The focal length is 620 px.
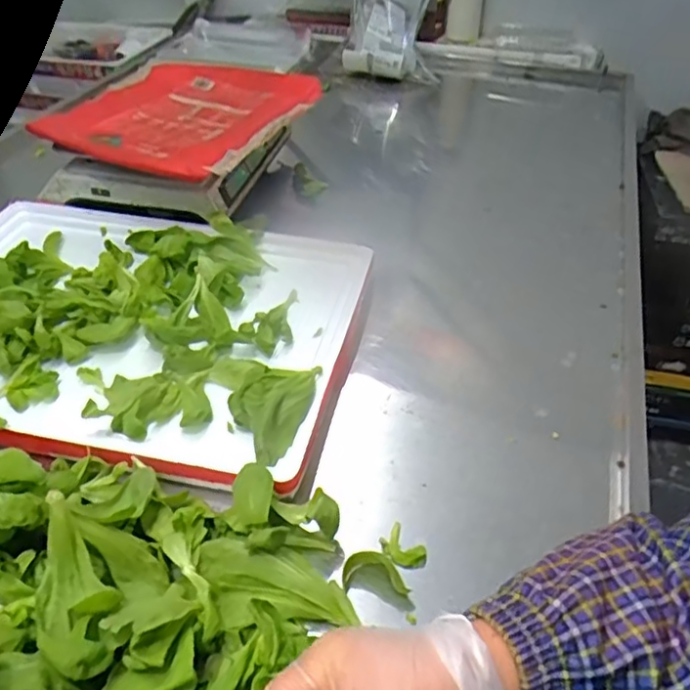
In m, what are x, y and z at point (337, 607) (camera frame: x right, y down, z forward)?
(-0.006, 0.203, 0.483)

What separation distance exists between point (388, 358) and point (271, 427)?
1.802m

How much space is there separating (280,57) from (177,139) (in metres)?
0.866

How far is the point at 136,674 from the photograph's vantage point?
400mm

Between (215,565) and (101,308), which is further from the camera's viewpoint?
(101,308)

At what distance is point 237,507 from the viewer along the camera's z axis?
52.6cm

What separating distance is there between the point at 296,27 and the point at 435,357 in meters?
1.234

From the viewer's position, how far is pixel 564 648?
0.285m

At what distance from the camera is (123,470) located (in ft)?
1.862

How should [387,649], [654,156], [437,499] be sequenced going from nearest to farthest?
[387,649]
[437,499]
[654,156]

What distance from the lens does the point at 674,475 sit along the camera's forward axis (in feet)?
5.484

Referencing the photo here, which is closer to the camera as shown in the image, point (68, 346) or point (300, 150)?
point (68, 346)

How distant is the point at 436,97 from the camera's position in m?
1.470

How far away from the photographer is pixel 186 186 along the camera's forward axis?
838 millimetres

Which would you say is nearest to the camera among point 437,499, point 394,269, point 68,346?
point 437,499

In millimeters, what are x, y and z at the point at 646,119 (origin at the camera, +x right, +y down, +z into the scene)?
(730, -545, 1509)

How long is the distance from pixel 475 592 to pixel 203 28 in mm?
1678

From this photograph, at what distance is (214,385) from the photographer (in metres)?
0.657

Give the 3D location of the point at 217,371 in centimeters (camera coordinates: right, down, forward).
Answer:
(-13.4, 2.8, 65.3)

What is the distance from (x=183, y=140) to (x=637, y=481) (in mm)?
740

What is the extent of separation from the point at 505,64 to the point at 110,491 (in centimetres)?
121.7

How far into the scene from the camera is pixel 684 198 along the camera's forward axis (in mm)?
1334

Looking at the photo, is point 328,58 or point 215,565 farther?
point 328,58
